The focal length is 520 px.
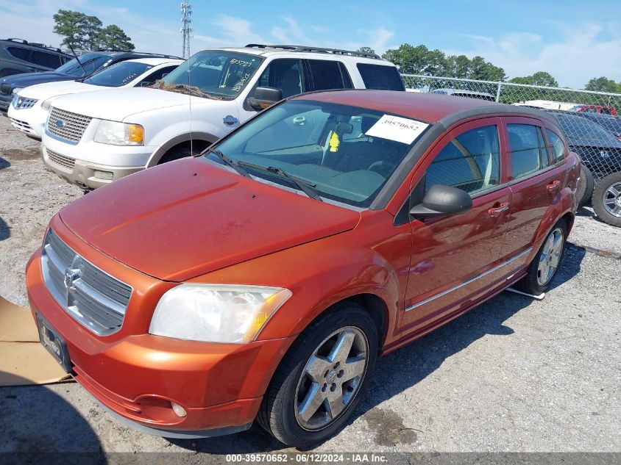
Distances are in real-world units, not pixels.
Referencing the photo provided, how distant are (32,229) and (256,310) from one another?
13.3ft

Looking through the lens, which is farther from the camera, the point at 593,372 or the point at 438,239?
the point at 593,372

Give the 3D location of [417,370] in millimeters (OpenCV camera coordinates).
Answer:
(744, 962, 3643)

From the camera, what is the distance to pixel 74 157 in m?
5.47

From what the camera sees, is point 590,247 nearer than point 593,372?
No

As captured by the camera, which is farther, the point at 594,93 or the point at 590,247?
the point at 594,93

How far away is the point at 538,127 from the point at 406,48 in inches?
2546

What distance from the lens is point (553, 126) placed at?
4.93m

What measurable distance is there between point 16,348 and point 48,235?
2.67 ft

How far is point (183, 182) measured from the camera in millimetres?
3212

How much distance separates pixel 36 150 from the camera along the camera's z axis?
9.27 m

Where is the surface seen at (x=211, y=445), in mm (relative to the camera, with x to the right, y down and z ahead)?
(-520, 1121, 2752)

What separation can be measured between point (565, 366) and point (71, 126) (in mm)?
5369

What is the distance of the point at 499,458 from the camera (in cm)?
291

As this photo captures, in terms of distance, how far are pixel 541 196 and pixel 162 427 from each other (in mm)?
3472

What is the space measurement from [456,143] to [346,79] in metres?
4.29

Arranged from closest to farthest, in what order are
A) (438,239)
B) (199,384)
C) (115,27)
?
(199,384)
(438,239)
(115,27)

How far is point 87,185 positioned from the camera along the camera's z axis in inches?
210

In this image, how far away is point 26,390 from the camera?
2.97 metres

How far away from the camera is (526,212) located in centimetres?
415

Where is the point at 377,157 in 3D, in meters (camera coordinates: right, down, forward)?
(0.41, -0.47, 3.27)

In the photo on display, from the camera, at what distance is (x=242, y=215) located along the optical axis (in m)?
2.75

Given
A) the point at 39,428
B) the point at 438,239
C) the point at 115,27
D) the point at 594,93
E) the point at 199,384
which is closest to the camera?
the point at 199,384
